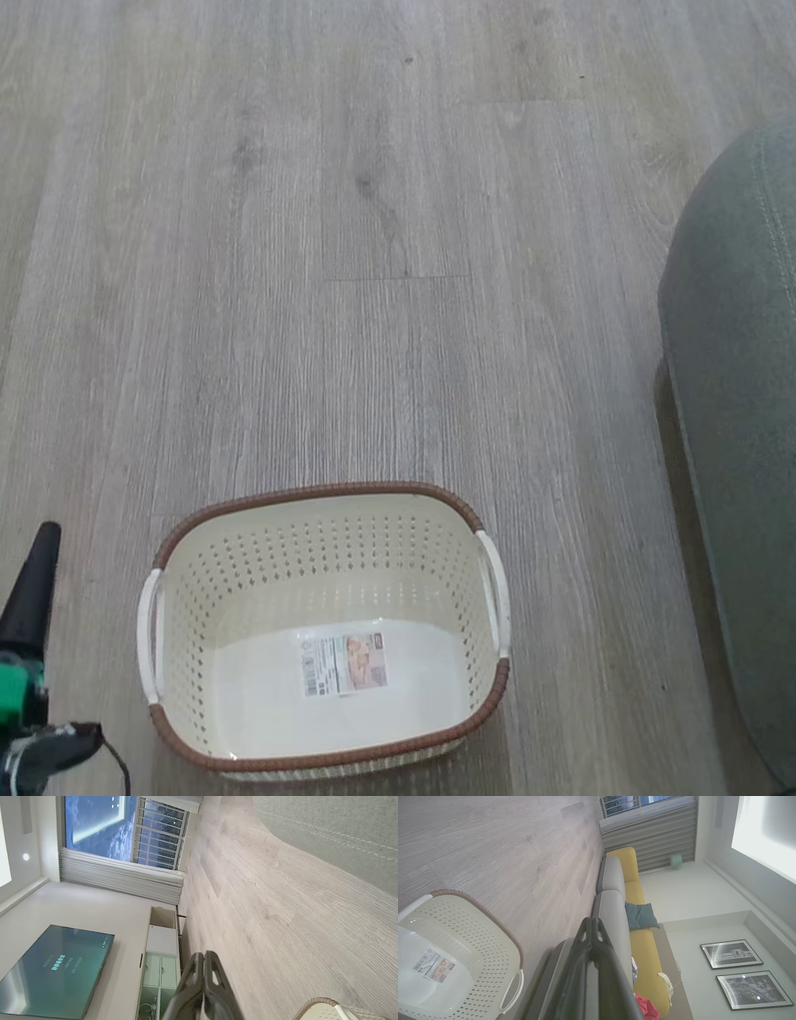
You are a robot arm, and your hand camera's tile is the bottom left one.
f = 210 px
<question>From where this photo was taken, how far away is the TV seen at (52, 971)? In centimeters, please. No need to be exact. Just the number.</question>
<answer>182</answer>
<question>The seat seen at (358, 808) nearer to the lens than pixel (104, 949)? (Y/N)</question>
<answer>Y</answer>
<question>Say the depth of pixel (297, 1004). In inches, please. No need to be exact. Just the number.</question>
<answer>26</answer>
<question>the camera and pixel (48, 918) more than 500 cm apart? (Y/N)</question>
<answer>N</answer>
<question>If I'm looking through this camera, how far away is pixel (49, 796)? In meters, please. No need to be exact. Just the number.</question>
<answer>3.13</answer>
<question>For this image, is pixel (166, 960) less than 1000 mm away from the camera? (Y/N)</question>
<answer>N</answer>
